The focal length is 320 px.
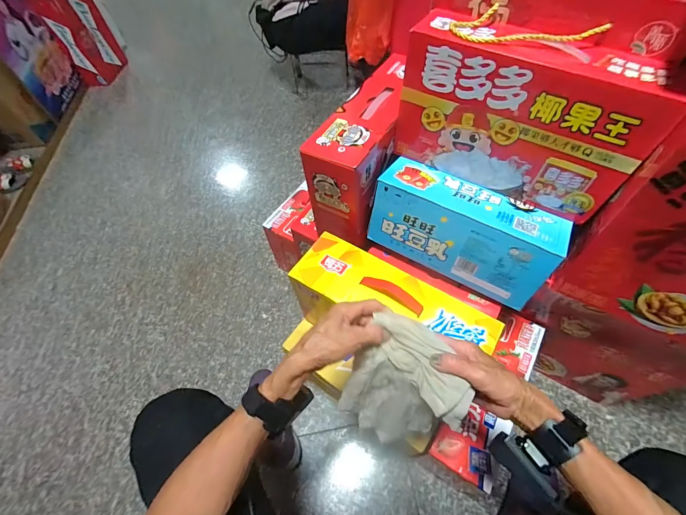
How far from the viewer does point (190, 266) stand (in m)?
1.148

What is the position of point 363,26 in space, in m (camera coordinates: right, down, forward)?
(0.040, -0.446, 0.626)

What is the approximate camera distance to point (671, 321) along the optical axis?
490mm

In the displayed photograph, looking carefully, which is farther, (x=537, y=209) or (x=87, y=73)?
(x=87, y=73)

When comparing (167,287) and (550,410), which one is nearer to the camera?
(550,410)

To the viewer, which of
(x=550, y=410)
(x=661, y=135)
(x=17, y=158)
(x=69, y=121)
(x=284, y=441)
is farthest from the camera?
(x=69, y=121)

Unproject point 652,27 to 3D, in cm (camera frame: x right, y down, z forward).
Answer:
(37.0, -27.5, 37.9)

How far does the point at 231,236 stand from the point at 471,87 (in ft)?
3.215

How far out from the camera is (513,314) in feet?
2.369

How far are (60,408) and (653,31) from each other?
56.11 inches

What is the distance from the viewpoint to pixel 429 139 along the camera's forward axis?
21.82 inches

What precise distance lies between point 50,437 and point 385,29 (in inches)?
50.57

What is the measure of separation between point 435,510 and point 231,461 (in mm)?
621

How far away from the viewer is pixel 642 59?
15.47 inches

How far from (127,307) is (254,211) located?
54.1 centimetres

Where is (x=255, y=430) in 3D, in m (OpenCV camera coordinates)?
(-0.094, 0.187, 0.347)

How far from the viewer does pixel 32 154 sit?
1.706 meters

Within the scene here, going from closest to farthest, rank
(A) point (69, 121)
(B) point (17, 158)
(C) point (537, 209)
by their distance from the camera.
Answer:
(C) point (537, 209) → (B) point (17, 158) → (A) point (69, 121)

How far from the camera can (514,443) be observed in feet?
1.188

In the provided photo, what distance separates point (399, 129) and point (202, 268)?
2.830 ft

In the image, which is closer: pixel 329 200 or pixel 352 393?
pixel 352 393

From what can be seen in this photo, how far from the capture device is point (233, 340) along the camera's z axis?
3.191 feet

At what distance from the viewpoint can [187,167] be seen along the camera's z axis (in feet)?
4.969
